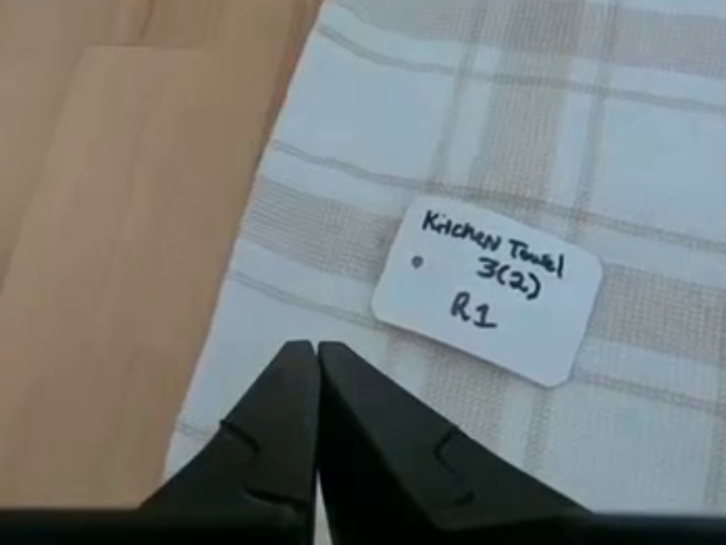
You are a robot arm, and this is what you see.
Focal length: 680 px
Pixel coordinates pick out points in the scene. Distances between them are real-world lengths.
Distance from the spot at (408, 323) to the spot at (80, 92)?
13.0 cm

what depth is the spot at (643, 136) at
18.9 cm

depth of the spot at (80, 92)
20.9 cm

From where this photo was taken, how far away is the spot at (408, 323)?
17.6 cm

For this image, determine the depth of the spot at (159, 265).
18.7 cm

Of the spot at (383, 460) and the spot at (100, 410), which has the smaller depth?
The spot at (383, 460)

